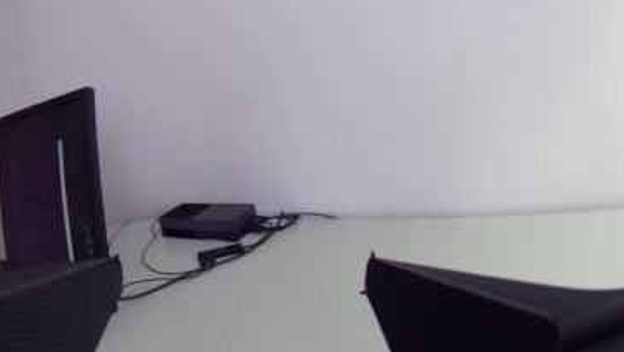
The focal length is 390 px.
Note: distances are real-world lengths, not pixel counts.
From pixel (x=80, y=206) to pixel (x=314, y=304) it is 42.1 cm.
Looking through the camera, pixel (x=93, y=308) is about 8.2 cm away.
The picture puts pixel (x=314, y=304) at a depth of 63.6 cm.
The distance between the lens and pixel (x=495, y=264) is 65.4 cm.
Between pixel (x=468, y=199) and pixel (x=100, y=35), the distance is 114.1 cm.
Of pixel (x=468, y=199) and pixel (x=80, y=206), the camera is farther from pixel (x=468, y=199).
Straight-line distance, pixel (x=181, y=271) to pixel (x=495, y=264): 63.8 cm.
